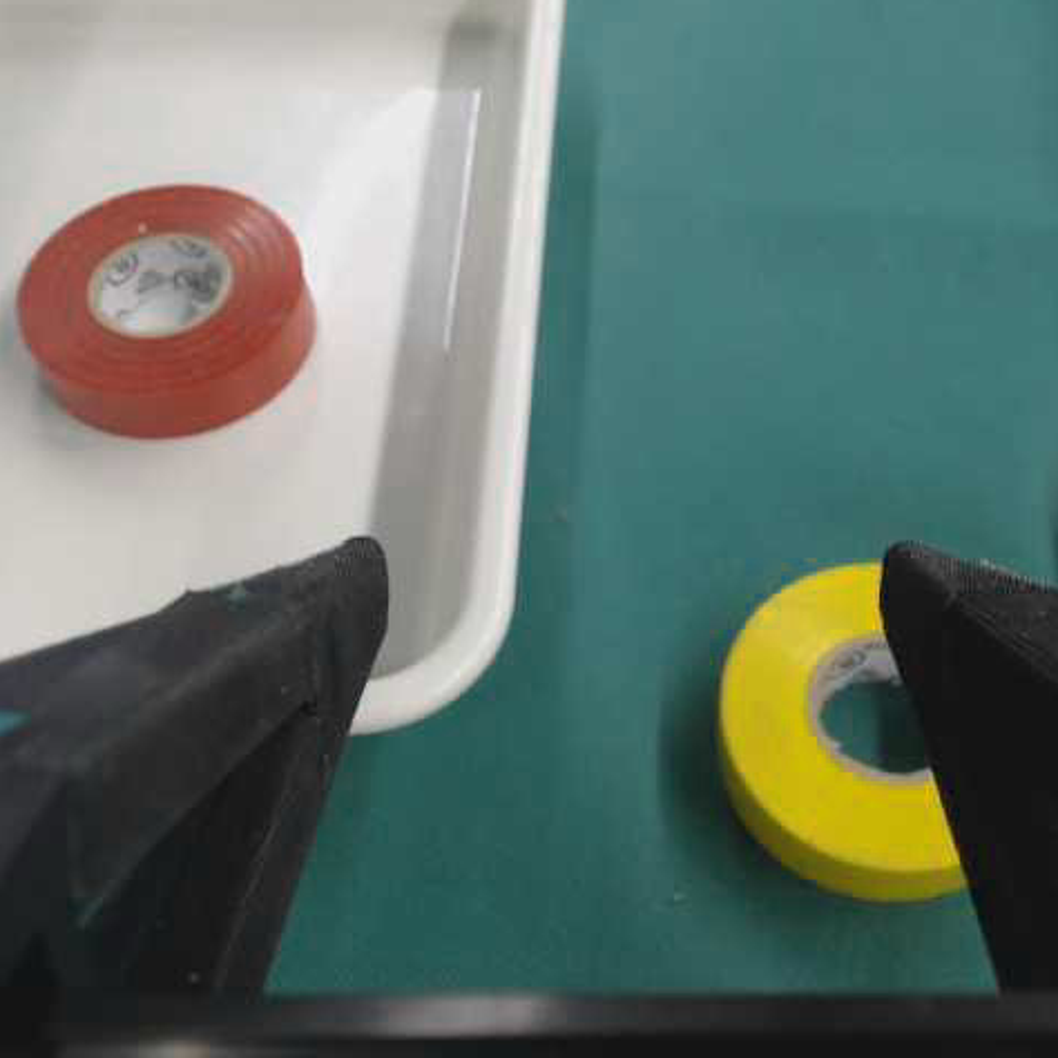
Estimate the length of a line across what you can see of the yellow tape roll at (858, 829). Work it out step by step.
True size ≈ 7.0 cm
Edges: (780, 592), (863, 898)
Apparent size = √((863 - 780)² + (898 - 592)²) = 317 px
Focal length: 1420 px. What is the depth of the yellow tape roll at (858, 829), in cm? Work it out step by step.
Depth = focal length × true size / apparent size = 1420 × 7.0 / 317 = 31.4 cm
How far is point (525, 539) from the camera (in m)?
0.357
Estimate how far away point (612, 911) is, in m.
0.305
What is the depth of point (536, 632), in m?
0.342
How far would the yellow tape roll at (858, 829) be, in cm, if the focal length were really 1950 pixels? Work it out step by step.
Depth = focal length × true size / apparent size = 1950 × 7.0 / 317 = 43.1 cm
